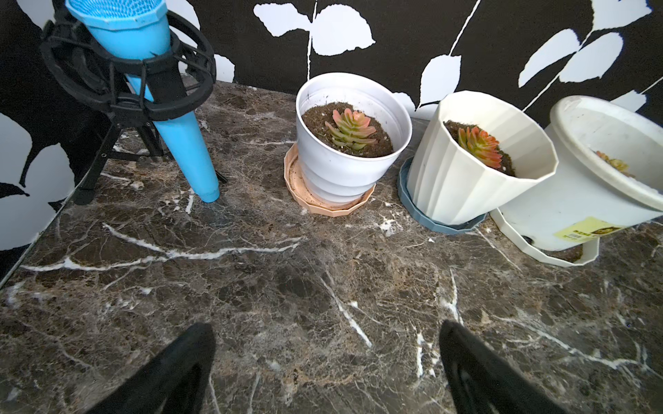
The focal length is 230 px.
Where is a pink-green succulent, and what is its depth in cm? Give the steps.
Position in the image: (353, 131)
Edges: (344, 111), (359, 149)
Apparent span = √((359 − 344)² + (149 − 111)²) = 41 px
Physical span ≈ 4.8 cm
Distance from the camera = focal length × physical span / apparent span = 230 × 4.8 / 41 = 26.9 cm
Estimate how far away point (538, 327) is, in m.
0.277
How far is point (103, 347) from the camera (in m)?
0.209
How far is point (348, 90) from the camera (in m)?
0.300
